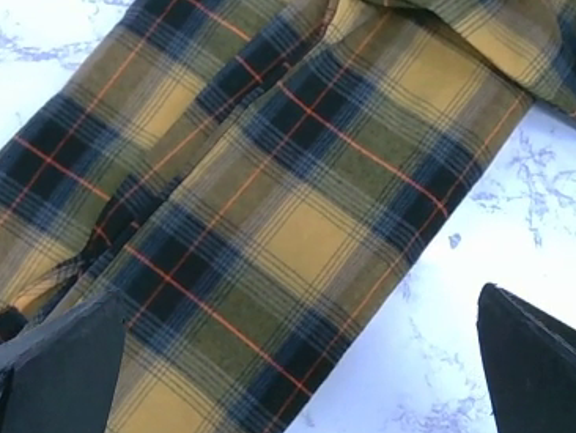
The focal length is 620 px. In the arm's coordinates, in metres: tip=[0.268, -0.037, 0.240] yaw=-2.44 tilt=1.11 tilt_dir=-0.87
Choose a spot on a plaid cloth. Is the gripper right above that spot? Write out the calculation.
Plaid cloth: pixel (262, 147)
Going straight down, the gripper lands at: (306, 344)
Gap right in the picture ≈ -0.026 m
Gap up in the picture ≈ 0.119 m
Picture right, in the arm's axes = (cos(yaw), sin(yaw)) = (cos(-2.44), sin(-2.44)) = (-0.764, -0.645)
Picture up, in the arm's axes = (-sin(yaw), cos(yaw)) = (0.645, -0.764)
Move = gap right · picture right + gap up · picture up = -0.026 · (-0.764, -0.645) + 0.119 · (0.645, -0.764) = (0.097, -0.074) m
Goal = tip + move = (0.268, -0.037) + (0.097, -0.074) = (0.365, -0.111) m
Length of the move = √(0.097² + (-0.074)²) = 0.122 m
Lined up (within 0.02 m)? 0.122 ≥ 0.02, so no
